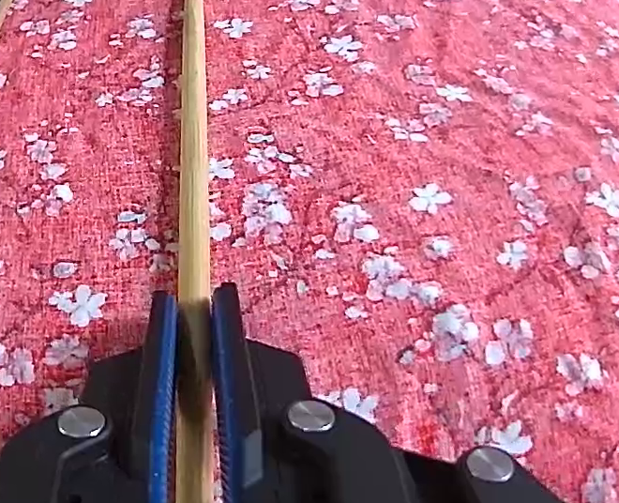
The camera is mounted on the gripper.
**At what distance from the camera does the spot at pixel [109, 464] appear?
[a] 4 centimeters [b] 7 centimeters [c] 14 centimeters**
[b]

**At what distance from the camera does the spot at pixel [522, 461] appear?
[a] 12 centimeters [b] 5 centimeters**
[a]

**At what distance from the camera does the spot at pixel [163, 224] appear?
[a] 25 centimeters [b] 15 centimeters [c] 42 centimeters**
[b]

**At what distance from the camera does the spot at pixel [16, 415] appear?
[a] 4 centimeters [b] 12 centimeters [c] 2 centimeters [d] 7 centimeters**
[b]

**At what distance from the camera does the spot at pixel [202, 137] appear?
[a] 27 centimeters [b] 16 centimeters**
[b]

